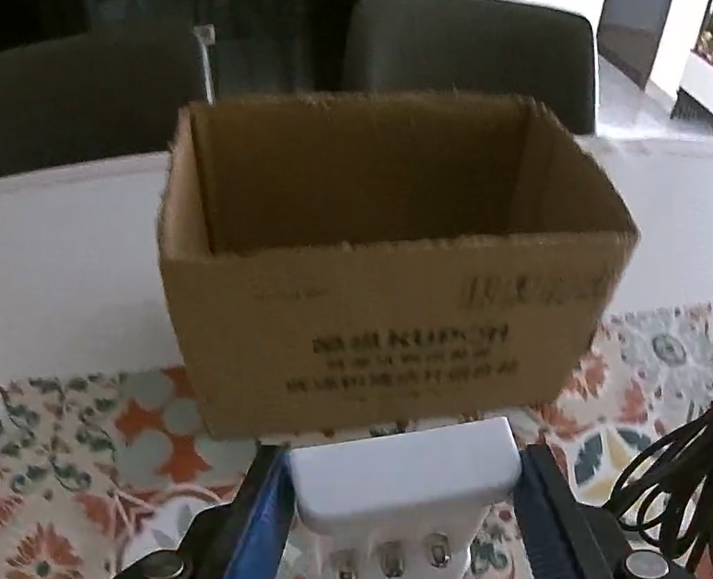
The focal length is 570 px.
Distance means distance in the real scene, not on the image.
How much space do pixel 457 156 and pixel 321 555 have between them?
315 mm

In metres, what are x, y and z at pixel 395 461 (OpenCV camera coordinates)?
(0.008, 0.036, 0.116)

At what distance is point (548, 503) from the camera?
0.305 ft

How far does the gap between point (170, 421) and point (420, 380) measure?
0.537 feet

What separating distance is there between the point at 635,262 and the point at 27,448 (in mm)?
520

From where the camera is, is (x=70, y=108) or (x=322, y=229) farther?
(x=70, y=108)

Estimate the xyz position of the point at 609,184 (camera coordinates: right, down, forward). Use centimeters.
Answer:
(13.8, -5.9, 28.7)

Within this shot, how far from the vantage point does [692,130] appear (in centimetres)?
237.9

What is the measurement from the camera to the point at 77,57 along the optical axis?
56.6 centimetres

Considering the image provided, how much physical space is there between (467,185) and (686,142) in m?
0.489

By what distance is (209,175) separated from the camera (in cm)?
36.4

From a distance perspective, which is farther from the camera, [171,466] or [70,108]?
[70,108]

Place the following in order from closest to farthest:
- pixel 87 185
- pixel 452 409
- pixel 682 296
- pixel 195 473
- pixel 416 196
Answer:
pixel 195 473
pixel 452 409
pixel 416 196
pixel 682 296
pixel 87 185

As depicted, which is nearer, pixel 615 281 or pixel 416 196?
pixel 615 281

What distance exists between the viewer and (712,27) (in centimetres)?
215.4

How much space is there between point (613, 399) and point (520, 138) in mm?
197

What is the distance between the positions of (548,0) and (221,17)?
866 mm

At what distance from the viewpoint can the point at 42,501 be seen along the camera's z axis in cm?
29.8

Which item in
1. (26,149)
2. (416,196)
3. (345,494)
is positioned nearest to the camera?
(345,494)

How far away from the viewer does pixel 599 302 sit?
288 mm

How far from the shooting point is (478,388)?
0.334 meters

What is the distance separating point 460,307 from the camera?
0.275 metres

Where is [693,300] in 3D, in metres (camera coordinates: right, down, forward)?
(0.301, 0.007, 0.444)
